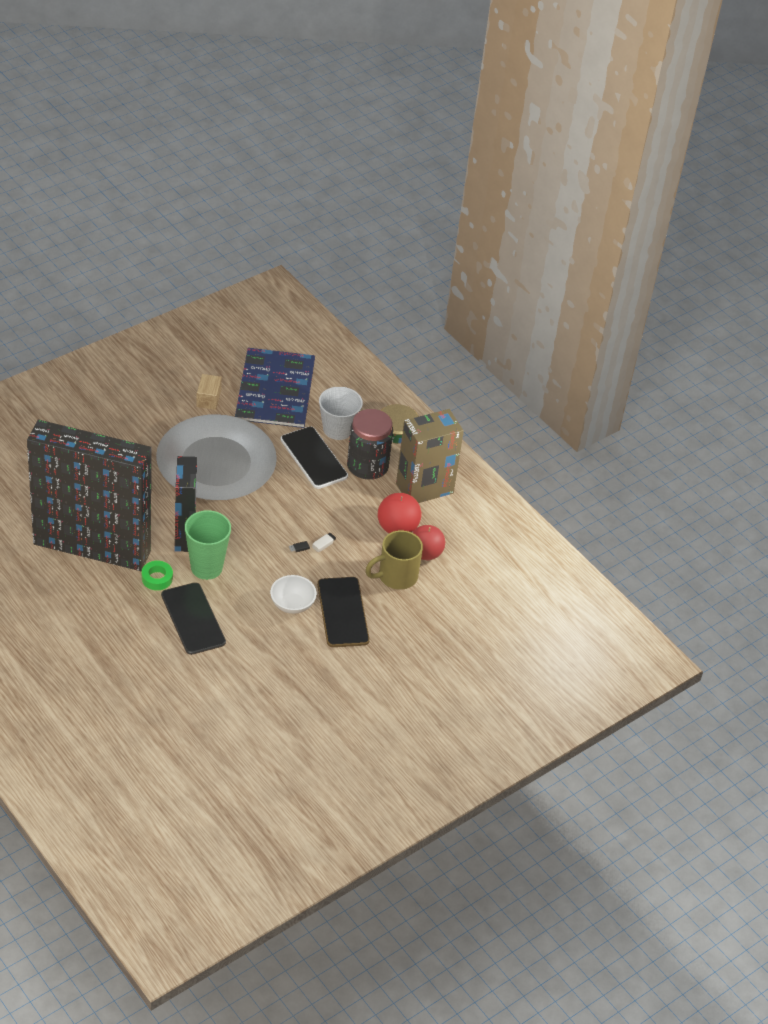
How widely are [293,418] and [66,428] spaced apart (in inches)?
23.17

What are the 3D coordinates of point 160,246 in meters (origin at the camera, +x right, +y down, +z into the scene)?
(-0.600, -0.713, 5.439)

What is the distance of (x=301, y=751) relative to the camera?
3490 millimetres

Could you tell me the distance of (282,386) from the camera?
4.089 meters

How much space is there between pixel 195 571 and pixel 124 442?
30.1 centimetres

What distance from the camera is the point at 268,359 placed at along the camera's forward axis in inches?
163.00

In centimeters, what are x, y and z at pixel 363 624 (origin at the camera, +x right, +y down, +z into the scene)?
(-3.7, 20.5, 368.5)

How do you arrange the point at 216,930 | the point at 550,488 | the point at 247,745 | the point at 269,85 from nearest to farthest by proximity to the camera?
the point at 216,930
the point at 247,745
the point at 550,488
the point at 269,85

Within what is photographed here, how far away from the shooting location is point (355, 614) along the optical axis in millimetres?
3699

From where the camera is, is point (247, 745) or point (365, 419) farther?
point (365, 419)

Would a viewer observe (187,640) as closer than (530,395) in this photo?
Yes

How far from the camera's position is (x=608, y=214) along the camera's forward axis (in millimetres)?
4544

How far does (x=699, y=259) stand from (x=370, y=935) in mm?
2362

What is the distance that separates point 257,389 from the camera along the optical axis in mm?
4077

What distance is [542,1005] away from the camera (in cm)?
397.6

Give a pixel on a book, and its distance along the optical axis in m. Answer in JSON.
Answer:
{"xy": [275, 387], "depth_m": 4.086}

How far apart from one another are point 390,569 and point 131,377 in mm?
737

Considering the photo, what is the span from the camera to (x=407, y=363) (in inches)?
204.98

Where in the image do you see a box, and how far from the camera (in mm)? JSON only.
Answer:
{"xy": [429, 456], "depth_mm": 3825}
